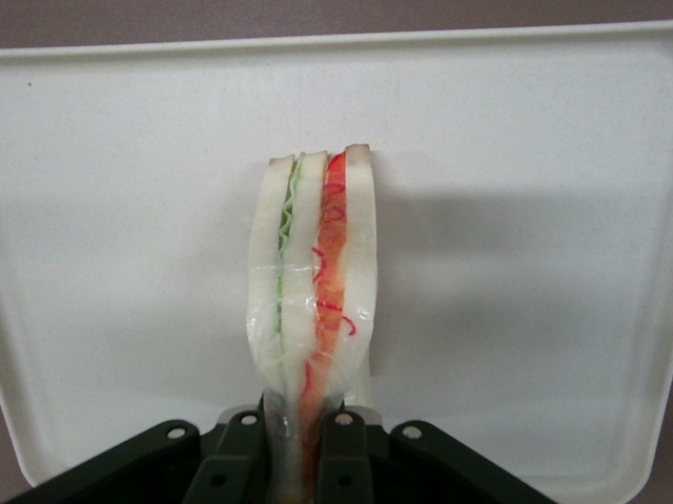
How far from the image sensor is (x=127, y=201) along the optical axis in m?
0.21

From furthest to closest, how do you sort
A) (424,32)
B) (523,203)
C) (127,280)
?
(127,280), (523,203), (424,32)

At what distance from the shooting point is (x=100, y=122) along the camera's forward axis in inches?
7.91

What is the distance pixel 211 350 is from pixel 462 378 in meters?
0.14

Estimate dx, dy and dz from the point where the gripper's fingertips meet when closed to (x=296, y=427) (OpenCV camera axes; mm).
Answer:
(-1, 0, -40)

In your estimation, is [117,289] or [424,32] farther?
[117,289]

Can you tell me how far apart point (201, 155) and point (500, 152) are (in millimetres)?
147

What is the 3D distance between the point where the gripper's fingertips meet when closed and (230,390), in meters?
0.10

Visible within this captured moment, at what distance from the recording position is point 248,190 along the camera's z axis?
208 millimetres

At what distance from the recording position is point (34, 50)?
0.634 ft

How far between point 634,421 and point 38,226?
0.35 metres

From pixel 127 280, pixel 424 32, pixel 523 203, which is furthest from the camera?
pixel 127 280

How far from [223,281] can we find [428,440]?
0.15 m

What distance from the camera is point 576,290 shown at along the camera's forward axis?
8.46 inches

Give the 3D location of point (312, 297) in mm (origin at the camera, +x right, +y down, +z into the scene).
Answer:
(-9, 14, 143)

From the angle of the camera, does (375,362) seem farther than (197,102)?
Yes

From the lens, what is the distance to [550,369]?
22.9 cm

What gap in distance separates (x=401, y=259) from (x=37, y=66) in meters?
0.20

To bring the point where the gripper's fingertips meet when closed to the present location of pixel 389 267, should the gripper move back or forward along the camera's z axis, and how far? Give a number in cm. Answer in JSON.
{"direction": "forward", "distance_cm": 5.3}

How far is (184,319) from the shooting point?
0.755 ft

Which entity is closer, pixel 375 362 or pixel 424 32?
pixel 424 32

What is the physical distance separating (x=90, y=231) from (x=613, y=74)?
10.61 inches

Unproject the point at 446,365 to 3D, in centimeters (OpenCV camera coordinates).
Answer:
(6.1, 6.2, 23.1)

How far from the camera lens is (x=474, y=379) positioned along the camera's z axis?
0.23m

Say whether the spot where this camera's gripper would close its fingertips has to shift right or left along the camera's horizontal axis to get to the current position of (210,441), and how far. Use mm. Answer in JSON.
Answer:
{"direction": "left", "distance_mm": 24}

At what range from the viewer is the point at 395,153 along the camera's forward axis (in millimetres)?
200

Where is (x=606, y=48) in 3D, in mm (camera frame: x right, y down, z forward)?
(120, -94, 182)
